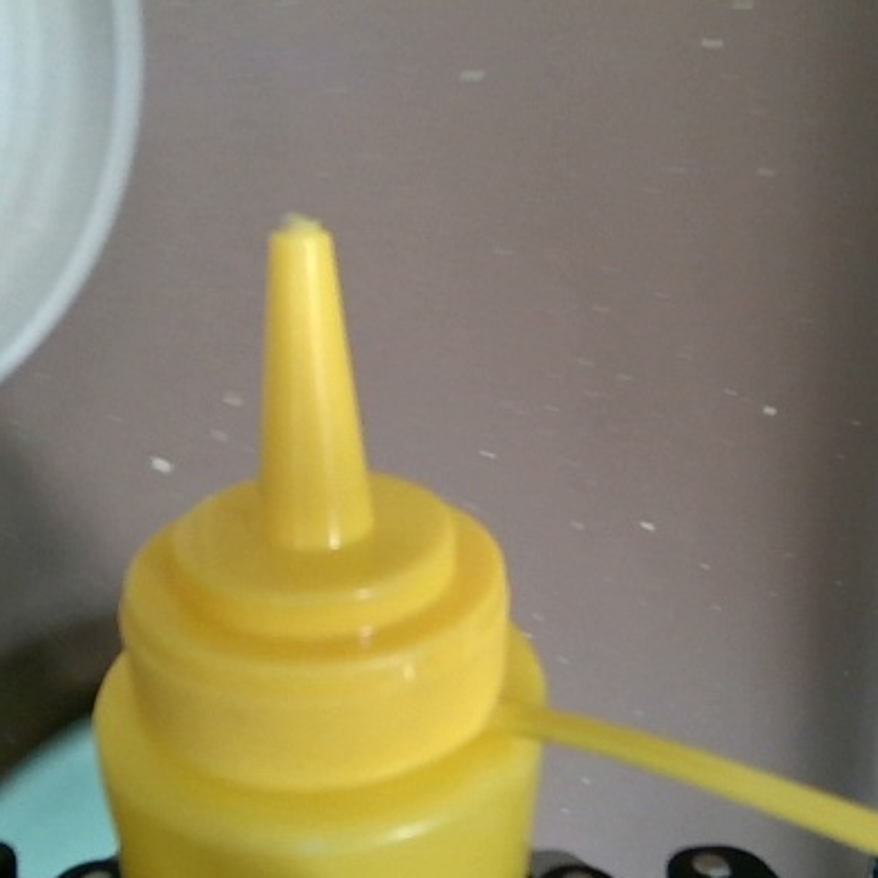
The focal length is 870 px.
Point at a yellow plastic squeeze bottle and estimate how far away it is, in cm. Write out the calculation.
Position in the image: (322, 803)
Opposite edges: (121, 622), (508, 622)
Apparent size = 508 − 121 = 387 px
Real size ≈ 3.7 cm
Depth = focal length × real size / apparent size = 870 × 3.7 / 387 = 8.3 cm
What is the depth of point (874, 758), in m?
0.70
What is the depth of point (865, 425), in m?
0.48
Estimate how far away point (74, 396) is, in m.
0.24
